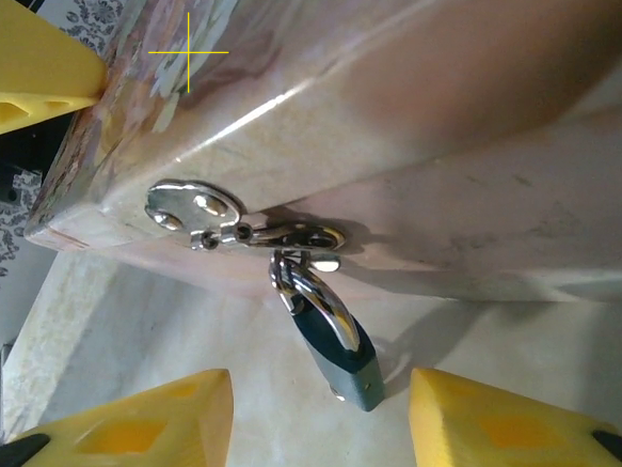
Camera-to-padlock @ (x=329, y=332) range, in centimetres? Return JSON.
{"answer_cm": 9.2}

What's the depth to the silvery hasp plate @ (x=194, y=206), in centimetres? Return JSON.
{"answer_cm": 6.8}

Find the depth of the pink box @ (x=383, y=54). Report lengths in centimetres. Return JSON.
{"answer_cm": 3.4}

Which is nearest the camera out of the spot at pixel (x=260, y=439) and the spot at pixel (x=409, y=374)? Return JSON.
{"answer": "spot at pixel (x=409, y=374)"}

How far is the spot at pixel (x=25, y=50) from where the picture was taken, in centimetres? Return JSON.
{"answer_cm": 12.2}

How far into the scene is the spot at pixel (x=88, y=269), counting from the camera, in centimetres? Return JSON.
{"answer_cm": 40.2}

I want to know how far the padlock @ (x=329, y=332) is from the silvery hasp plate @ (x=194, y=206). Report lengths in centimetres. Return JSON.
{"answer_cm": 4.2}

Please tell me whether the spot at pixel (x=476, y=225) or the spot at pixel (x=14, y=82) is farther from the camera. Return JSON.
{"answer": "spot at pixel (x=14, y=82)"}

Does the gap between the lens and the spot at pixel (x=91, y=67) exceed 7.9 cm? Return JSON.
{"answer": true}

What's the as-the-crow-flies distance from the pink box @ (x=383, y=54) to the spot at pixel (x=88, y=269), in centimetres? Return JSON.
{"answer_cm": 43.1}

